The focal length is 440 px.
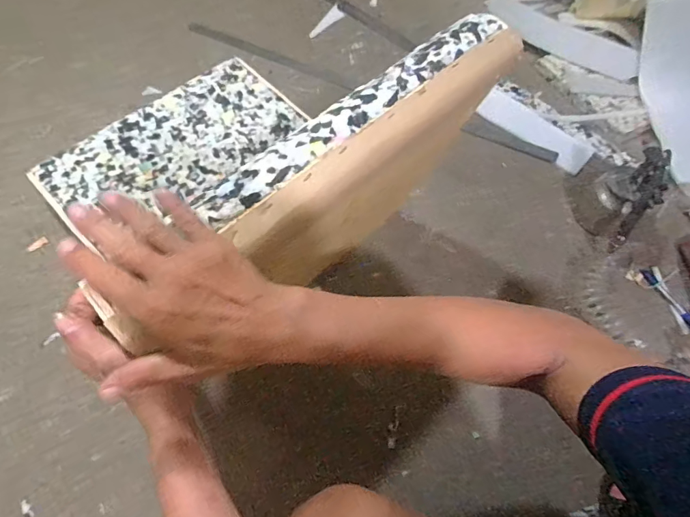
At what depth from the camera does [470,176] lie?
100.3 centimetres

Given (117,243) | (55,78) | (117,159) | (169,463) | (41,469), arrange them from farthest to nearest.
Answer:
(55,78) → (117,159) → (41,469) → (169,463) → (117,243)

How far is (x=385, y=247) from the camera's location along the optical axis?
3.030 feet

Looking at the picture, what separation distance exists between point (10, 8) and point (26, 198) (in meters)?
0.772

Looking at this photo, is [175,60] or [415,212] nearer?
[415,212]

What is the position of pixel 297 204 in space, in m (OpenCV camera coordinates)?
(-0.040, -0.046, 0.373)

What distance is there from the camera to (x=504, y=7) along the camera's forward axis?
125.9cm

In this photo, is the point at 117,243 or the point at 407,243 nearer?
the point at 117,243

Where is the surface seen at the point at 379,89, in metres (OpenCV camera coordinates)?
(0.034, -0.165, 0.426)

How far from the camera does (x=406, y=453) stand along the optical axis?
0.729 meters

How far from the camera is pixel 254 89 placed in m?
0.970

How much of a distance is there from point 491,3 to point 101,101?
111.6 centimetres

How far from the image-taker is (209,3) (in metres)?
1.325

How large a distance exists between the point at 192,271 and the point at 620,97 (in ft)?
3.864

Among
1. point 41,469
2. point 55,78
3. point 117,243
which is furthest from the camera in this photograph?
point 55,78

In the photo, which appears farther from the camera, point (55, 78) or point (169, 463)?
point (55, 78)

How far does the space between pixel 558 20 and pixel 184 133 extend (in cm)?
103.7

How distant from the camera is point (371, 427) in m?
0.730

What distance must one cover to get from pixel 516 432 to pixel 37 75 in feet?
4.728

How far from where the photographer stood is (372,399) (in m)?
0.744

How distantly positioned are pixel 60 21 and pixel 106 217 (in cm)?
138.6

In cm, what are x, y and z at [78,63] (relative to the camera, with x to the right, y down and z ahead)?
(-73.5, -53.8, 122.6)

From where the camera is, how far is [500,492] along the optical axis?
2.360ft
